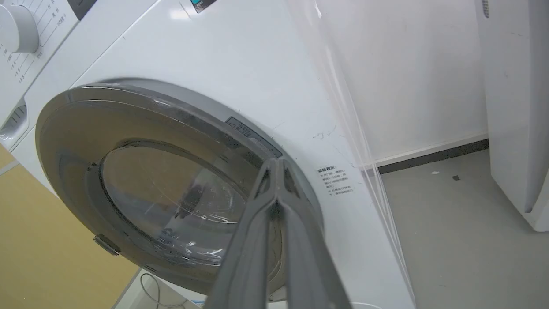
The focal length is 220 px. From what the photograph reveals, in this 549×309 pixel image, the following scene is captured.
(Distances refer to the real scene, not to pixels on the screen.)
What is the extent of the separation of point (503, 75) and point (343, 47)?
37.8 centimetres

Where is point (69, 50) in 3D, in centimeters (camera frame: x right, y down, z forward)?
(-24.7, -12.5, 24.7)

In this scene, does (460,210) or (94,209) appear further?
(460,210)

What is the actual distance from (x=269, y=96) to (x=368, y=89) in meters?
0.583

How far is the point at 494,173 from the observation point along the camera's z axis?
1.911ft

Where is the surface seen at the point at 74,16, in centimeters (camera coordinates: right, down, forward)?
(-21.7, -15.0, 22.1)

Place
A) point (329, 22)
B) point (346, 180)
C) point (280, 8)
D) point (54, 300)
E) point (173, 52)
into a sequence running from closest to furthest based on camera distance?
point (280, 8), point (173, 52), point (346, 180), point (329, 22), point (54, 300)

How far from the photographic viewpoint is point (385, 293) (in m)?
0.406

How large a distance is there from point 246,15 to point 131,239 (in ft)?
1.642

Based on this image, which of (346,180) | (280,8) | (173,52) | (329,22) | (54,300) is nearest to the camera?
(280,8)

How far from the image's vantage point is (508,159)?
1.604ft

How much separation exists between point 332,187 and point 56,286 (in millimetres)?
1164

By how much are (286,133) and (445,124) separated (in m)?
0.719

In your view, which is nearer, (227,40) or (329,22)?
(227,40)

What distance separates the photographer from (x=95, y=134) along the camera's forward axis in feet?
0.910

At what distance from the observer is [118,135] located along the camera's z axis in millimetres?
264

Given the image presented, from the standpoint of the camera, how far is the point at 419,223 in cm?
65.2

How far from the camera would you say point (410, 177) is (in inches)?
31.21

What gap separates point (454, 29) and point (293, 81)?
632mm

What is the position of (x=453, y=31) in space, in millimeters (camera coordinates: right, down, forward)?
(478, -327, 556)

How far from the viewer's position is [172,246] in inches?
18.70

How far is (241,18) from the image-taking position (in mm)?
184
